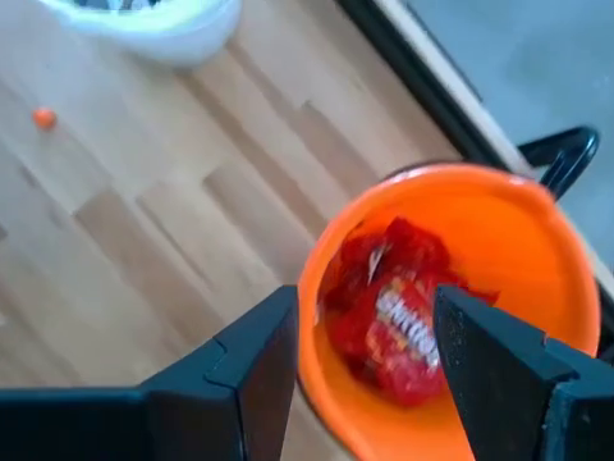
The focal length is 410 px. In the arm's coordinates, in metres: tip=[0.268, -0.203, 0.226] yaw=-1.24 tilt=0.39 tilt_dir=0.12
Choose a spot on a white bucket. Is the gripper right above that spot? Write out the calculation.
White bucket: pixel (175, 32)
Spot straight below the gripper: (322, 258)
Gap right in the picture ≈ -0.093 m
Gap up in the picture ≈ 0.137 m
Picture right, in the arm's axes = (cos(yaw), sin(yaw)) = (cos(-1.24), sin(-1.24)) = (0.325, -0.946)
Picture up, in the arm's axes = (-sin(yaw), cos(yaw)) = (0.946, 0.325)
Move = gap right * picture right + gap up * picture up = -0.093 * (0.325, -0.946) + 0.137 * (0.946, 0.325) = (0.099, 0.133) m
Target = tip + move = (0.268, -0.203) + (0.099, 0.133) = (0.367, -0.070) m
Length of the move = sqrt(0.099^2 + 0.133^2) = 0.166 m
Lined up (within 0.02 m)? 0.166 >= 0.02, so no
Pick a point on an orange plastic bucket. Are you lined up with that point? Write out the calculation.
Orange plastic bucket: pixel (491, 211)
Spot straight below the gripper: (322, 258)
Gap right in the picture ≈ 0.098 m
Gap up in the picture ≈ 0.033 m
Picture right, in the arm's axes = (cos(yaw), sin(yaw)) = (cos(-1.24), sin(-1.24)) = (0.325, -0.946)
Picture up, in the arm's axes = (-sin(yaw), cos(yaw)) = (0.946, 0.325)
Move = gap right * picture right + gap up * picture up = 0.098 * (0.325, -0.946) + 0.033 * (0.946, 0.325) = (0.063, -0.082) m
Target = tip + move = (0.268, -0.203) + (0.063, -0.082) = (0.331, -0.285) m
Length of the move = sqrt(0.063^2 + (-0.082)^2) = 0.103 m
Lined up (within 0.02 m)? 0.103 >= 0.02, so no
